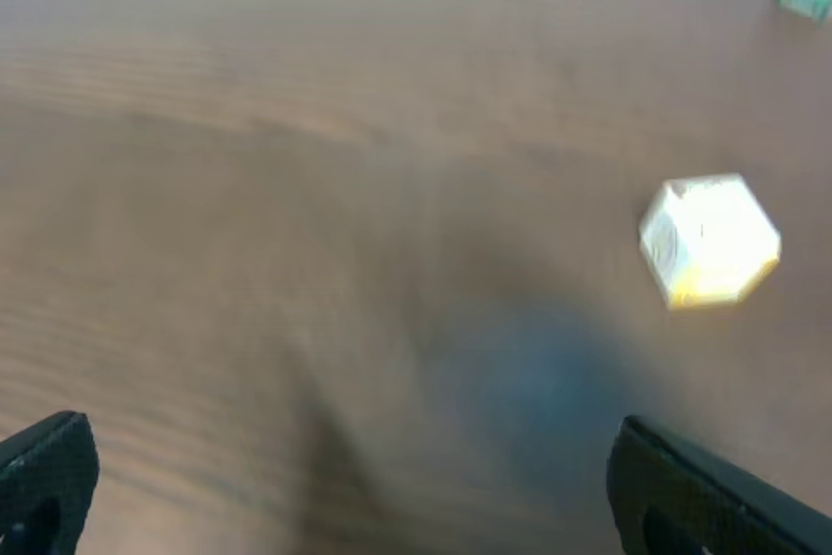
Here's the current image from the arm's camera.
> lateral delta fingertips to the cube at x=708, y=230
Right: 13.0 cm.
> remaining fingertip advance to the cube at x=708, y=230?
11.0 cm.
